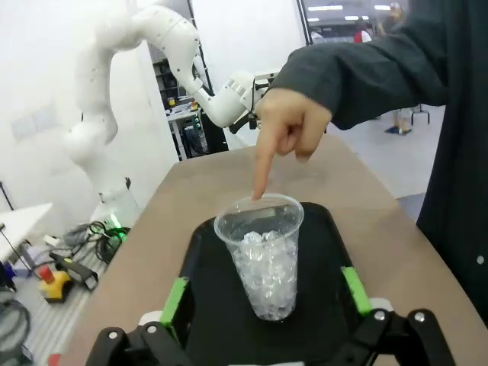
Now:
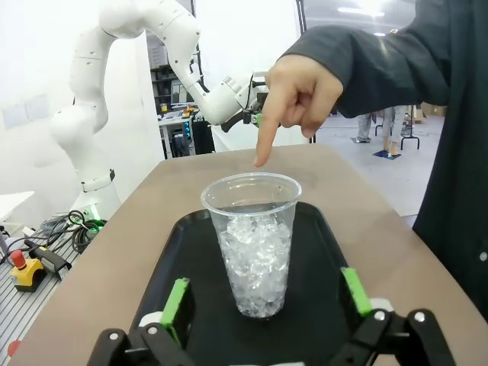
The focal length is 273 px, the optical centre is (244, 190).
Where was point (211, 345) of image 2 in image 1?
[233, 347]
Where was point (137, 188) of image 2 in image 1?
[153, 195]
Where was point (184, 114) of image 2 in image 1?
[192, 107]
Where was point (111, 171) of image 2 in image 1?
[127, 179]
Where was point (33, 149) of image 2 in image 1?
[46, 157]
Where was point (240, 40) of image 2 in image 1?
[241, 29]
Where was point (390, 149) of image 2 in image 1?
[401, 125]
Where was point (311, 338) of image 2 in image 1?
[320, 337]
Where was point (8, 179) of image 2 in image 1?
[24, 189]
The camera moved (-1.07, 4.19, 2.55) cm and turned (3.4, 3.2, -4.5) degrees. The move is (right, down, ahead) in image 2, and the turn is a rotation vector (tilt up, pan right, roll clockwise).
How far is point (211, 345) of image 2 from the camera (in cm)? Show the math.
Same point in image 1: (233, 347)
Lens distortion: too large to triangulate
Depth by eye ≈ 25.9 cm
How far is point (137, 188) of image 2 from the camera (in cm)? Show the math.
Same point in image 1: (153, 195)
Lens distortion: too large to triangulate
Depth by eye ≈ 70.1 cm
